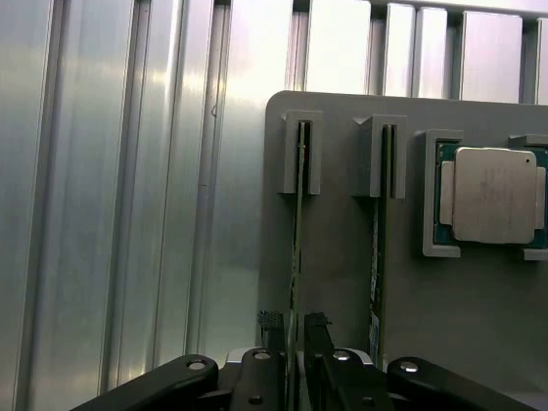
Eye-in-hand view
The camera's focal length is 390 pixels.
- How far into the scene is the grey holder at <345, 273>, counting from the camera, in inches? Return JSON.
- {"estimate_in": 7.2}
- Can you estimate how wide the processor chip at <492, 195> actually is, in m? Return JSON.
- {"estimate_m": 0.052}
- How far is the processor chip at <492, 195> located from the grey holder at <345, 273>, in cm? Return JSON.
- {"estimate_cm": 7.5}
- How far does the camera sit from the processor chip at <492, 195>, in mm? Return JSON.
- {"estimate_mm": 172}
